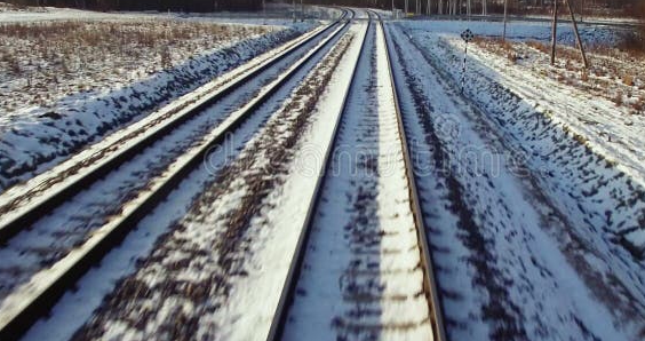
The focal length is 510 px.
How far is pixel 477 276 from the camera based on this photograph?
16.4 feet

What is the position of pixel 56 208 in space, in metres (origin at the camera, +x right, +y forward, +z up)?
(-3.19, 6.55, -0.45)

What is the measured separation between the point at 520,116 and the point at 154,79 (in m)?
10.3

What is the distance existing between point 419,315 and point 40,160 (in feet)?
22.9

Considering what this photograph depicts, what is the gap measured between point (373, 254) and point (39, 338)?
2.96m

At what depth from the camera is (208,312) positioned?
4.46 meters

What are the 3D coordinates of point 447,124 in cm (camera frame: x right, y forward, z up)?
(290, 1145, 107)

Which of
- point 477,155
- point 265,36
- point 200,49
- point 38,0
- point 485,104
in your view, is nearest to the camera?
point 477,155

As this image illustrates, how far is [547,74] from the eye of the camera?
19884mm

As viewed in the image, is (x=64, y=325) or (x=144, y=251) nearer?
(x=64, y=325)

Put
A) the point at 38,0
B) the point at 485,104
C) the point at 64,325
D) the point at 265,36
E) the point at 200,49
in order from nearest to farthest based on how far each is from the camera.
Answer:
the point at 64,325 < the point at 485,104 < the point at 200,49 < the point at 265,36 < the point at 38,0

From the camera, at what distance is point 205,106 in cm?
1220

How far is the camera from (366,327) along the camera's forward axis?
4.25 metres

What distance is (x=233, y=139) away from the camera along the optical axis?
9.71m

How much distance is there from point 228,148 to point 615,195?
6573 mm

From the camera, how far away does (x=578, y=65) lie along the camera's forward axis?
76.5 feet

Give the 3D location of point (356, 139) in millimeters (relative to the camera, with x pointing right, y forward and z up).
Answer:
(673, 9888, 619)

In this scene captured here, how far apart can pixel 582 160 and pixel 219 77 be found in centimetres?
1256

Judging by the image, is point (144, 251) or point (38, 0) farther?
point (38, 0)

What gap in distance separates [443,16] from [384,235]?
232 feet

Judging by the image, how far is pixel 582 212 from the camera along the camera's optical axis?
7.61 m

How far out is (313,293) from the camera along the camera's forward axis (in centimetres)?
471

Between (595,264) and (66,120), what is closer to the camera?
(595,264)
